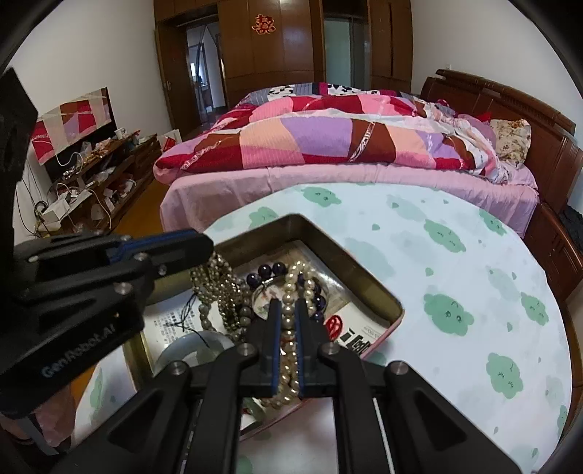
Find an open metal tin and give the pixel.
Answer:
(356,267)

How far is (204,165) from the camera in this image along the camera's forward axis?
73.1 centimetres

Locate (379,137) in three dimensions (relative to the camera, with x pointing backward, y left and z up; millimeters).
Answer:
(-706, -353, 417)

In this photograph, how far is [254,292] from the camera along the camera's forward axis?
0.681ft

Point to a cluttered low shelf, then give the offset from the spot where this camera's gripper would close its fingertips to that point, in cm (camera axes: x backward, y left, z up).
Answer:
[102,175], offset (-106.5, 137.7, 59.3)

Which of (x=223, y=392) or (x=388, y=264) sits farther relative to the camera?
(x=388, y=264)

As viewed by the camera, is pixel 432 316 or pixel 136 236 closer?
pixel 432 316

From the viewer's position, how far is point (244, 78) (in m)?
2.364

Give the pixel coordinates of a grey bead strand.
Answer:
(218, 287)

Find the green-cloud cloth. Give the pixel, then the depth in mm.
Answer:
(455, 255), 226 mm

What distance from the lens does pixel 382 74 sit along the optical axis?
7.005ft

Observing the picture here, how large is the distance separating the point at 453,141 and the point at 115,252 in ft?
4.015

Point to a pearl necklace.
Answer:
(295, 276)

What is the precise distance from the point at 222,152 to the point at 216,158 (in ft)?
0.103

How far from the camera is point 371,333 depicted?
0.176 metres

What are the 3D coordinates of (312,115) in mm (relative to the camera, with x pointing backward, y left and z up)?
(-785, -114, 543)

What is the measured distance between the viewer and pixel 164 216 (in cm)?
77.9

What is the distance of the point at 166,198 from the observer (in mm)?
754

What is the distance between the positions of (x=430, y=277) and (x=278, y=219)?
0.182 meters

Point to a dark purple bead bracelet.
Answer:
(271,269)

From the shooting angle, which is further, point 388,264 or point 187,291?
point 388,264

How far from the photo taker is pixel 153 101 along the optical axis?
6.800 feet

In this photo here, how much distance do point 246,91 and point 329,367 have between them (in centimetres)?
334.5
